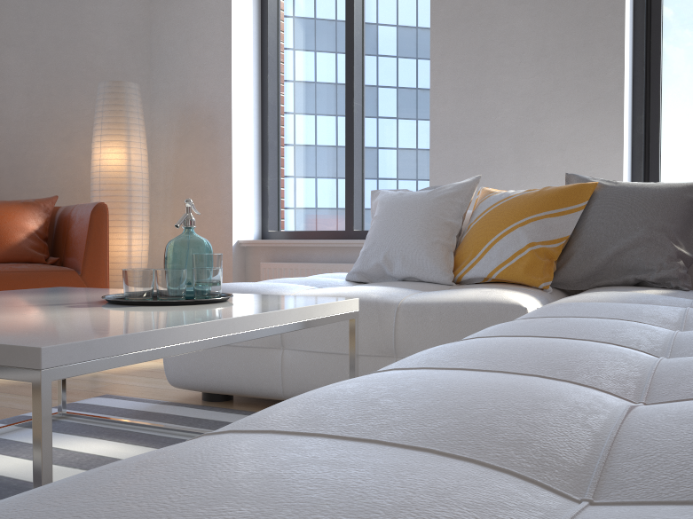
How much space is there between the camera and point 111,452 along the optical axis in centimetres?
215

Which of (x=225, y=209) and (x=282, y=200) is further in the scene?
(x=282, y=200)

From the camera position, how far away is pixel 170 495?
50 cm

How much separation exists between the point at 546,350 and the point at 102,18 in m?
4.64

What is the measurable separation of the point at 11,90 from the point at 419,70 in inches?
101

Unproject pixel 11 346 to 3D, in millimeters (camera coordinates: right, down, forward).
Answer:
(-496, 129, 1148)

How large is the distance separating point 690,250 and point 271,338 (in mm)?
1485

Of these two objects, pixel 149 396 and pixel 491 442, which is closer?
pixel 491 442

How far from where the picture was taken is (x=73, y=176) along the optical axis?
503cm

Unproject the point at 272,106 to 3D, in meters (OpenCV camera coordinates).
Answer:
(-0.49, -1.02, 5.23)

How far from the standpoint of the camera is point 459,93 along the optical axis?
4261mm

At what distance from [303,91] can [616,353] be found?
4.26m

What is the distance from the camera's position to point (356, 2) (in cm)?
492

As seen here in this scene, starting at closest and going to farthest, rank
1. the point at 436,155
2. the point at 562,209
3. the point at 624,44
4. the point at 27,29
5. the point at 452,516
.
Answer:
the point at 452,516 → the point at 562,209 → the point at 624,44 → the point at 436,155 → the point at 27,29

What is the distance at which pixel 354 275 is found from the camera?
3.25 metres

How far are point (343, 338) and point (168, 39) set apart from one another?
3283 mm

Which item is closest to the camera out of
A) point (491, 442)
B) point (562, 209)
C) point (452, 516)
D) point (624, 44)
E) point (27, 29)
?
point (452, 516)

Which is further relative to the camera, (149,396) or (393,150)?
(393,150)

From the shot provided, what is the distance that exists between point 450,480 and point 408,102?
447 cm

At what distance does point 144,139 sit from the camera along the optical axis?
15.6 feet

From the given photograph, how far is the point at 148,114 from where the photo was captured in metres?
5.18

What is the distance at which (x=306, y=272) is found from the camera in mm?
4743

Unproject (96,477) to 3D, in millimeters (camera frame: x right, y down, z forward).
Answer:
(-183, 160, 568)
